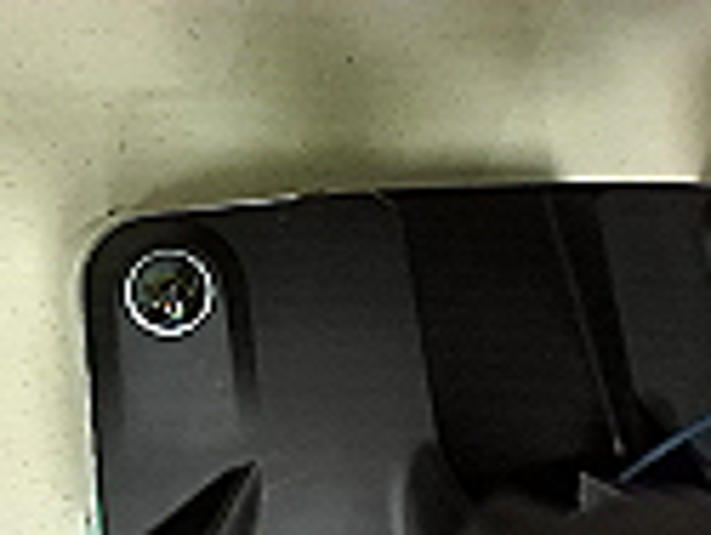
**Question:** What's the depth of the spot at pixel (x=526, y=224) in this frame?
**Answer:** 49.1 cm.

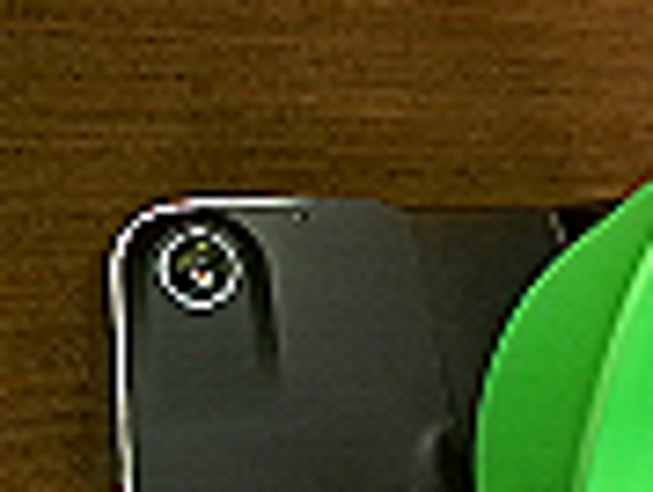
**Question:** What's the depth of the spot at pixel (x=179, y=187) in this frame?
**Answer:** 62.6 cm.

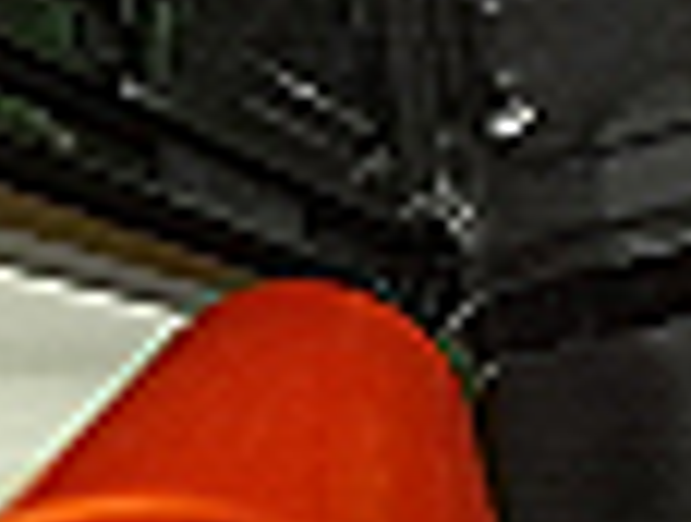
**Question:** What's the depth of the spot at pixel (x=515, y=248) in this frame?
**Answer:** 79.4 cm.

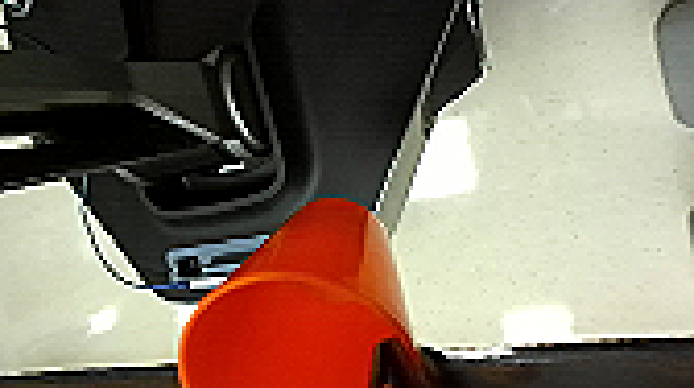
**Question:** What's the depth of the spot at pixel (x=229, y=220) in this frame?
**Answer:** 47.2 cm.

